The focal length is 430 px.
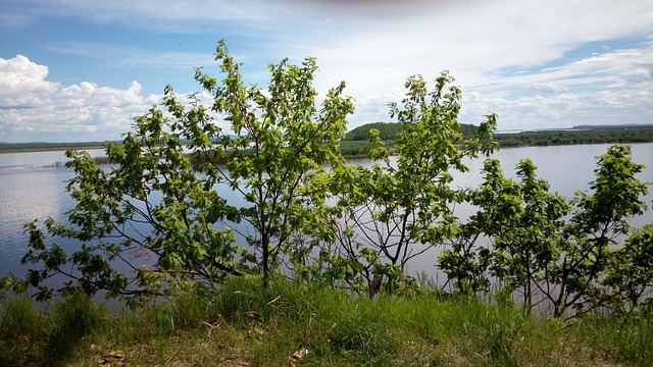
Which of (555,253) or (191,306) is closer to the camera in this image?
(191,306)

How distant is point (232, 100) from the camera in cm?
571

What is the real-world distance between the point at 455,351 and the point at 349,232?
3.97 m

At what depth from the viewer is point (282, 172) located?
214 inches

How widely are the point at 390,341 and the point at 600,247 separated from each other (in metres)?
5.84

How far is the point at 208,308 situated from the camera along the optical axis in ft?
14.0

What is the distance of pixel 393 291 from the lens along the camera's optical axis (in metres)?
5.75

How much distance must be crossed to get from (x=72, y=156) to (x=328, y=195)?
3.78m

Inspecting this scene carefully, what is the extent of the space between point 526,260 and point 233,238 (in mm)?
4927

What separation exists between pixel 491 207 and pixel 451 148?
45.7 inches

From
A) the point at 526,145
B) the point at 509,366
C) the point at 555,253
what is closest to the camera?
the point at 509,366

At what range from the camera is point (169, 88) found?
6.27 metres

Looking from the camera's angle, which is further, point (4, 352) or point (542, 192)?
point (542, 192)

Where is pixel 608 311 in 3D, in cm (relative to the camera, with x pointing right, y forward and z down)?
(469, 718, 213)

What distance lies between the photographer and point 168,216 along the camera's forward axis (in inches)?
219

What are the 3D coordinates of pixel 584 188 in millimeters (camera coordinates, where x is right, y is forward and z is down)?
(13094, 21969, 233)

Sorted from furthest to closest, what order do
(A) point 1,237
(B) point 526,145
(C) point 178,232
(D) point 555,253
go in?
(B) point 526,145, (A) point 1,237, (D) point 555,253, (C) point 178,232

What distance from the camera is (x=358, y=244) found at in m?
7.56

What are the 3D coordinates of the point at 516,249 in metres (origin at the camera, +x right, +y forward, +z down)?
(3.26, 7.41, 1.13)

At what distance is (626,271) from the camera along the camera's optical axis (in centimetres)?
751

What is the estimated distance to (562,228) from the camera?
818 centimetres

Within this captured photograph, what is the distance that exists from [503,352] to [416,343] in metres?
0.69

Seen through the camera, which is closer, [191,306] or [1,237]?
[191,306]
